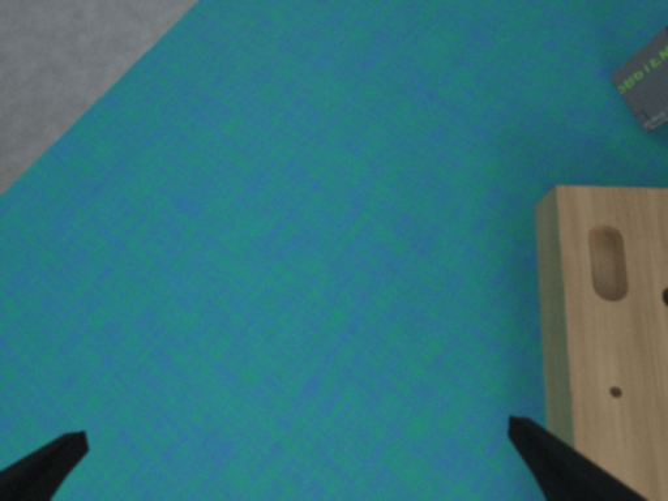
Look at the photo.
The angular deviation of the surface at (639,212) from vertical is 90 degrees.
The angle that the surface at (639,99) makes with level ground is 70 degrees.
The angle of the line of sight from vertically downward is 17 degrees.
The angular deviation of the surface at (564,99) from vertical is 90 degrees.
